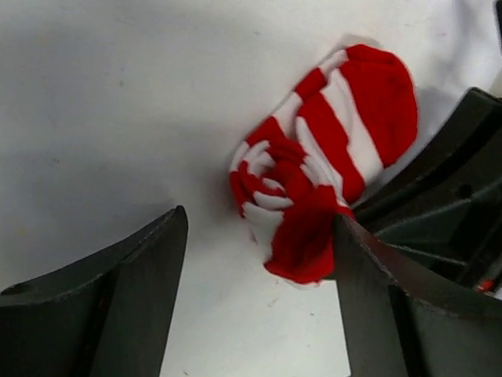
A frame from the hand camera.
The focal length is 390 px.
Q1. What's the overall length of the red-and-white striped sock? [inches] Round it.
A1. 4 inches end to end.

